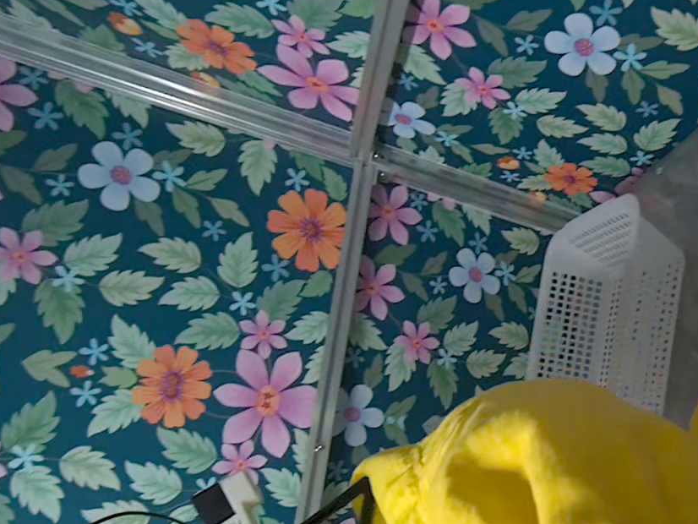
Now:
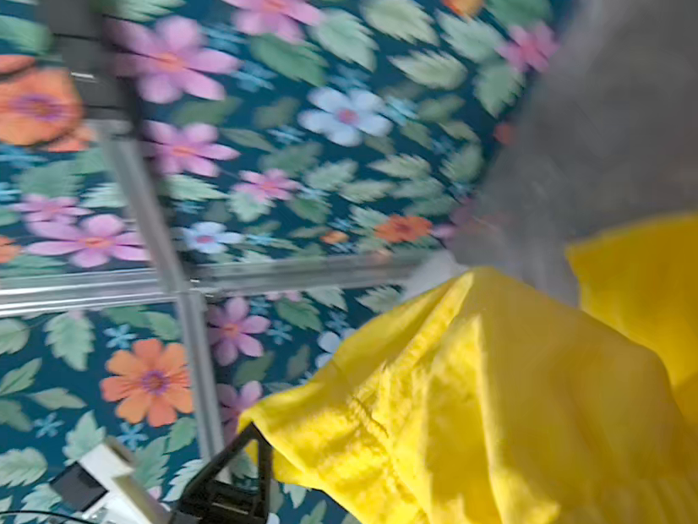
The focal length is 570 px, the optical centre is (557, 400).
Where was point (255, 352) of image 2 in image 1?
[401, 241]
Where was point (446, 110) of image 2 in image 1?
[670, 73]
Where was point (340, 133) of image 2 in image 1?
[570, 61]
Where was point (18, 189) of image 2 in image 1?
[287, 7]
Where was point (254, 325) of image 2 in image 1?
[409, 216]
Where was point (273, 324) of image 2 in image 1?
[424, 221]
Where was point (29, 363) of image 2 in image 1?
[218, 171]
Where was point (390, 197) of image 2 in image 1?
[577, 142]
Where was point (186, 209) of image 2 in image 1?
[406, 83]
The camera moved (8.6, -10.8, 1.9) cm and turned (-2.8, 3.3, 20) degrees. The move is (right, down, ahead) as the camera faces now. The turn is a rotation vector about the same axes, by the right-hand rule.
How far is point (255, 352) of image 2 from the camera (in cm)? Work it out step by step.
In image 1: (401, 241)
Lens distortion: small, but non-square pixels can throw off triangulation
Estimated depth ≈ 88.3 cm
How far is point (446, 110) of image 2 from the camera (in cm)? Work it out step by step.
In image 1: (670, 73)
Lens distortion: small, but non-square pixels can throw off triangulation
Estimated depth ≈ 65.4 cm
